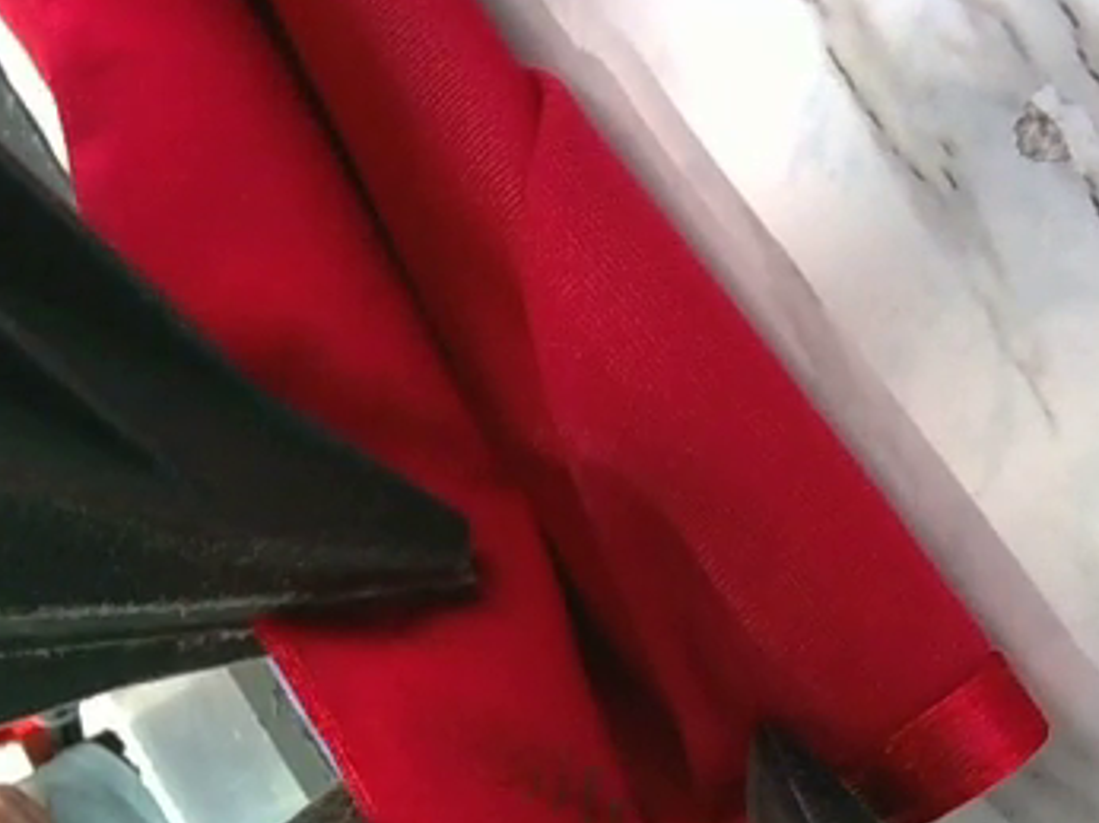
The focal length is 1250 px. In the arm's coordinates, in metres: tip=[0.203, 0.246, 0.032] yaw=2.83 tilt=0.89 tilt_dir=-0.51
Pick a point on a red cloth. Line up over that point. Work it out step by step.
Red cloth: pixel (385, 208)
Going straight down, the gripper lands at: (617, 744)
Offset right in the picture ≈ -0.043 m
Offset up in the picture ≈ 0.053 m
Picture right, in the arm's axes = (cos(yaw), sin(yaw)) = (cos(2.83), sin(2.83)) = (-0.952, 0.307)
Picture up, in the arm's axes = (-sin(yaw), cos(yaw)) = (-0.307, -0.952)
Move = offset right · picture right + offset up · picture up = -0.043 · (-0.952, 0.307) + 0.053 · (-0.307, -0.952) = (0.025, -0.064) m
Goal = tip + move = (0.203, 0.246) + (0.025, -0.064) = (0.228, 0.182) m
Length of the move = √(0.025² + (-0.064)²) = 0.069 m
Already lined up (within 0.02 m)? 0.069 ≥ 0.02, so no
